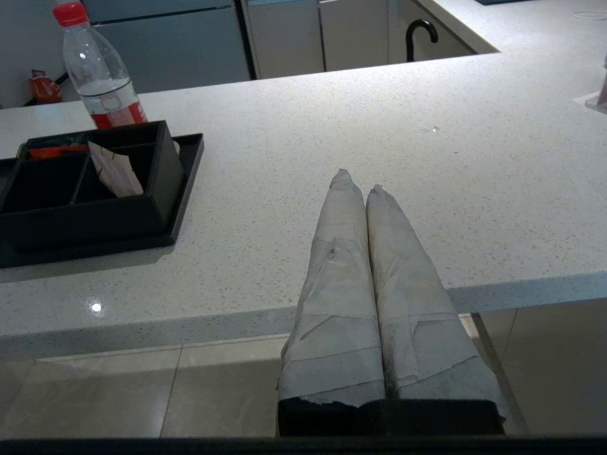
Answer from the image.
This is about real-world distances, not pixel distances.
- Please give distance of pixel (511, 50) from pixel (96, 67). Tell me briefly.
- Close to 69.7 centimeters.
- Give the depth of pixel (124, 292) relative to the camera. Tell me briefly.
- Roughly 39.5 centimeters from the viewpoint.
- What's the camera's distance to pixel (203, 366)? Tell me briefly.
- Looks like 129.4 centimeters.
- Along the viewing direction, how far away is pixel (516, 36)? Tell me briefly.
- Estimated at 79.1 centimeters.
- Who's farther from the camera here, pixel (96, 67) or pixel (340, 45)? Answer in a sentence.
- Pixel (340, 45), it's more distant.
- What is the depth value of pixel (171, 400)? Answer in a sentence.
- The depth is 122.1 centimeters.
